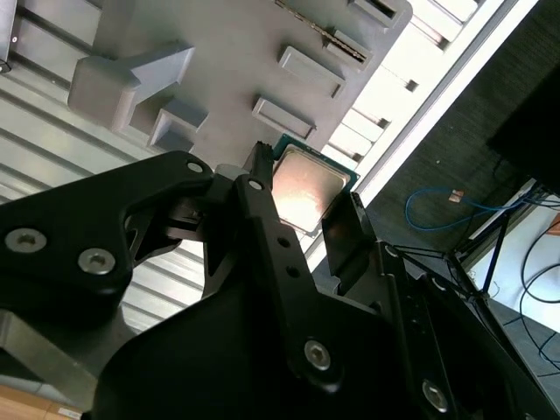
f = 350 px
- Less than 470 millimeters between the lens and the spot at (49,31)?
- yes
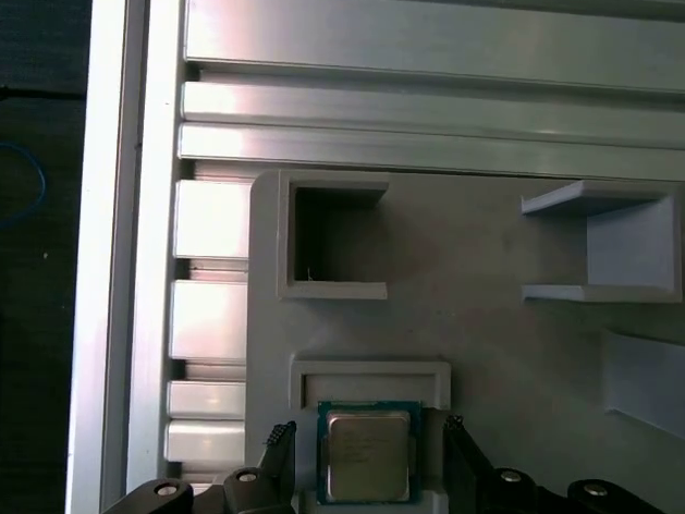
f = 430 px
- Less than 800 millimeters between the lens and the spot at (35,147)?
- no
